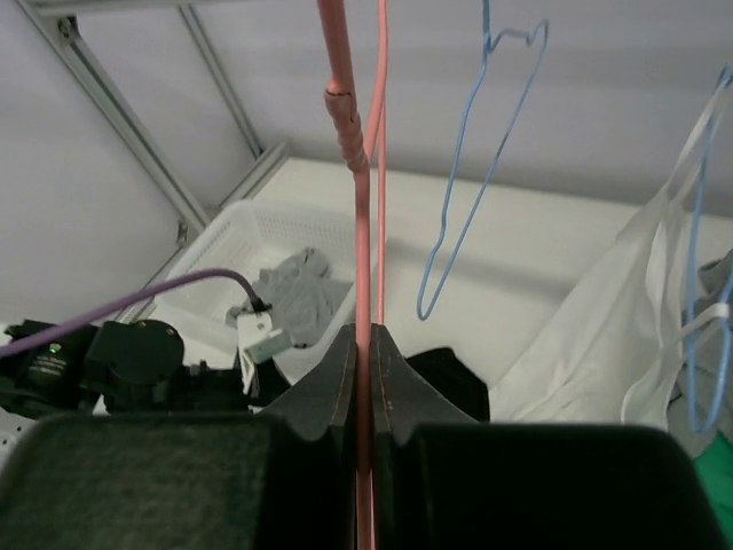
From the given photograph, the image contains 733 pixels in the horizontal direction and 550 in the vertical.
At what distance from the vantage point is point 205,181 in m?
1.077

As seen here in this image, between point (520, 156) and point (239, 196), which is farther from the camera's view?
point (239, 196)

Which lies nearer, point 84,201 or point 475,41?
point 475,41

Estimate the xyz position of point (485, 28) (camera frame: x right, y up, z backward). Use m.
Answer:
(0.177, 0.382, -0.670)

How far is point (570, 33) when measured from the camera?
2.113 feet

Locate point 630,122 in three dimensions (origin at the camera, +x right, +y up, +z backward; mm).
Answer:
(414, 250, -698)

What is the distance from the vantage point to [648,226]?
465 mm

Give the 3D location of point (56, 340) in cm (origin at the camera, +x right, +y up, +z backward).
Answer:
(-26.1, -5.0, -37.1)

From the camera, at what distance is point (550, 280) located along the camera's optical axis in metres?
0.710

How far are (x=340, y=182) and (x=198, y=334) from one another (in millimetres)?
442

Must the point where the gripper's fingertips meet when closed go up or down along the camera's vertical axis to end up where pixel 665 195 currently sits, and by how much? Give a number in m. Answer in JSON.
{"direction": "up", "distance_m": 0.104}

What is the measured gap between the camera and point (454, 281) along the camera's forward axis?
2.472ft

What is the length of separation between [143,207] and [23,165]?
229 mm

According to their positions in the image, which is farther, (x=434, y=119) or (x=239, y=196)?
(x=239, y=196)

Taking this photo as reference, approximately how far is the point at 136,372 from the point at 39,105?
0.656 metres

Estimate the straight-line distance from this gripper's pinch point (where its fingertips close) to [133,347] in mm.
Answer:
272

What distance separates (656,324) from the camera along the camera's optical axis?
14.45 inches

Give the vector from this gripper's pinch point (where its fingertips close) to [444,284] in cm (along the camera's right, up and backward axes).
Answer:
(13.1, 1.1, -60.5)

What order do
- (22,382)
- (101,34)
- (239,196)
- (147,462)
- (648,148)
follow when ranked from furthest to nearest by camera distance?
(239,196), (101,34), (648,148), (22,382), (147,462)

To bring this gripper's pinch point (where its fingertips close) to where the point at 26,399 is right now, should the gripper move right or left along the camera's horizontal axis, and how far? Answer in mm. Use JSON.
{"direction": "left", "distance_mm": 271}

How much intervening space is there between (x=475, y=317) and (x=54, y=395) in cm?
54.4

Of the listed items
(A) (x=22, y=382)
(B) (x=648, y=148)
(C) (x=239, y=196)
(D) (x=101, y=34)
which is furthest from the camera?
(C) (x=239, y=196)

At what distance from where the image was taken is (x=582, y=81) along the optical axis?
687mm

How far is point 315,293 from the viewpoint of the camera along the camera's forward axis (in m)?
0.730

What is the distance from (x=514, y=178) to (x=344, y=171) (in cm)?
37.6

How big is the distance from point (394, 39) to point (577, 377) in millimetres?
625

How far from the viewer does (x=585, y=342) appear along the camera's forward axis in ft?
1.736
